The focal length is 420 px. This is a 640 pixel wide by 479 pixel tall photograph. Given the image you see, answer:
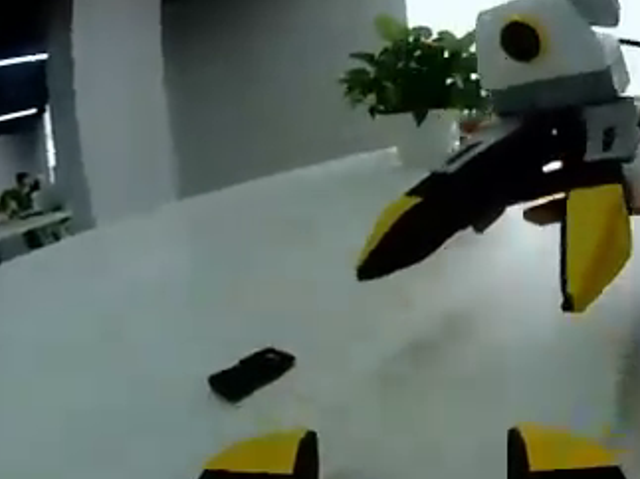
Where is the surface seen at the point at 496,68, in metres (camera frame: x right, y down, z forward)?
(0.092, -0.093, 0.198)

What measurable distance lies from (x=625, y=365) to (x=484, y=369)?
6.0 cm

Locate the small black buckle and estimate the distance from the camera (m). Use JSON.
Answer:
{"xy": [250, 373], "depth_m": 0.187}

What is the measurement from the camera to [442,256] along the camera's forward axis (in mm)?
305

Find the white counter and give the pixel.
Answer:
(4, 394)

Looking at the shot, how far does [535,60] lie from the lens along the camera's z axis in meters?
0.18

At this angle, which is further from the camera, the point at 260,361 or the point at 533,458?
the point at 260,361

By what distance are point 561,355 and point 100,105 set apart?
269.8cm

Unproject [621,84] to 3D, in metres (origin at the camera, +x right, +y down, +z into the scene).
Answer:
(0.155, -0.084, 0.169)

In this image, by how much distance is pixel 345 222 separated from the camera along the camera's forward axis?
472 millimetres

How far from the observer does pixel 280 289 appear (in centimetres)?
29.5

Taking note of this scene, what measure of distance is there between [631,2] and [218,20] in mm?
2748

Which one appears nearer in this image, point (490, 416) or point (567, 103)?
point (490, 416)

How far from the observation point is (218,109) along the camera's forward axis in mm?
3020

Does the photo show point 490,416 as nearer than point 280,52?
Yes

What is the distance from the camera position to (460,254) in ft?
0.99

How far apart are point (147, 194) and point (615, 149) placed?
2.75 meters

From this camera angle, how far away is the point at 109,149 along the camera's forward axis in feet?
7.67

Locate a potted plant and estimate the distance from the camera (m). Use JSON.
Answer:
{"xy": [413, 74], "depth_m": 0.864}

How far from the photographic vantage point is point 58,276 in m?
0.47
